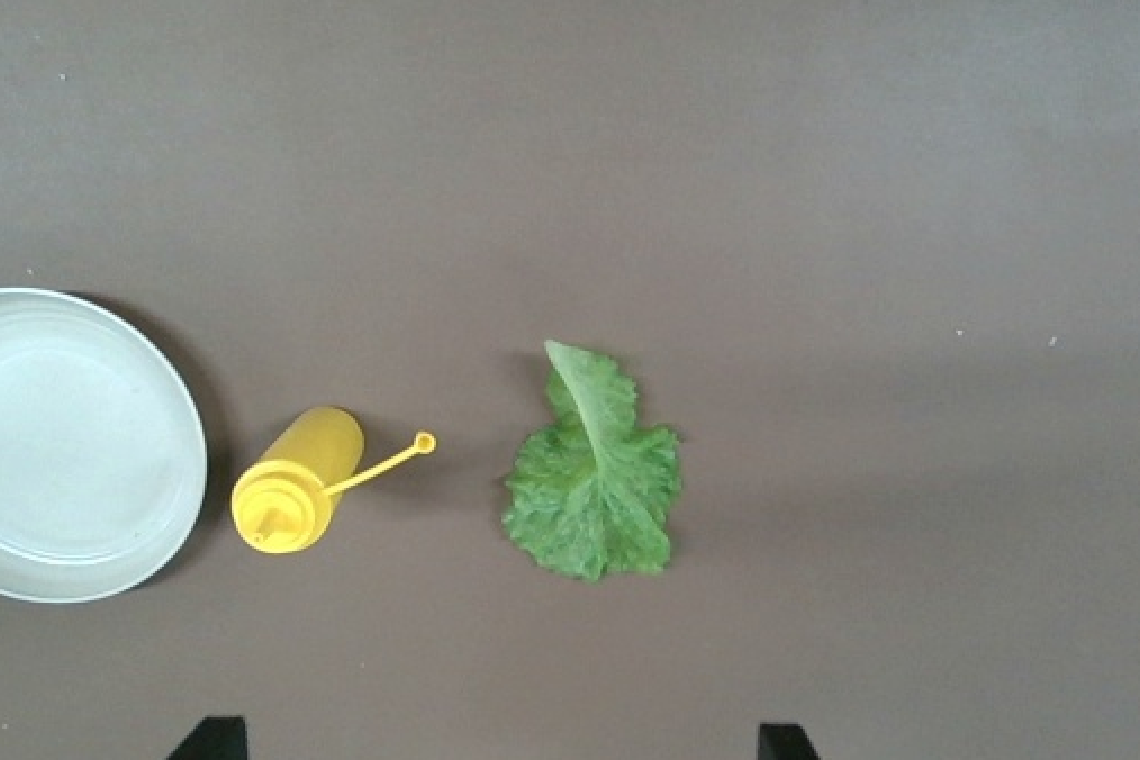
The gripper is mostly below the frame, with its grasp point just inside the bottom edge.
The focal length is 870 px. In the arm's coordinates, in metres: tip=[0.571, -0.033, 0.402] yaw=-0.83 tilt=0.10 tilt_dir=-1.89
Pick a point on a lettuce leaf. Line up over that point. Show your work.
Lettuce leaf: pixel (594, 480)
Where the gripper would land: (511, 391)
Error right in the picture ≈ 0.051 m
Error up in the picture ≈ -0.054 m
Picture right, in the arm's axes = (cos(yaw), sin(yaw)) = (cos(-0.83), sin(-0.83)) = (0.675, -0.738)
Picture up, in the arm's axes = (-sin(yaw), cos(yaw)) = (0.738, 0.675)
Move = error right × picture right + error up × picture up = 0.051 × (0.675, -0.738) + (-0.054) × (0.738, 0.675) = (-0.005, -0.074) m
Target = tip + move = (0.571, -0.033) + (-0.005, -0.074) = (0.566, -0.107) m
Length of the move = √((-0.005)² + (-0.074)²) = 0.074 m
Already lined up (within 0.02 m)? 0.074 ≥ 0.02, so no
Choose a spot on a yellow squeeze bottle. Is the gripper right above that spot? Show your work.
Yellow squeeze bottle: pixel (288, 491)
Where the gripper would land: (511, 391)
Error right in the picture ≈ -0.106 m
Error up in the picture ≈ -0.021 m
Picture right, in the arm's axes = (cos(yaw), sin(yaw)) = (cos(-0.83), sin(-0.83)) = (0.675, -0.738)
Picture up, in the arm's axes = (-sin(yaw), cos(yaw)) = (0.738, 0.675)
Move = error right × picture right + error up × picture up = -0.106 × (0.675, -0.738) + (-0.021) × (0.738, 0.675) = (-0.087, 0.064) m
Target = tip + move = (0.571, -0.033) + (-0.087, 0.064) = (0.484, 0.031) m
Length of the move = √((-0.087)² + 0.064²) = 0.108 m
Lined up (within 0.02 m)? 0.108 ≥ 0.02, so no
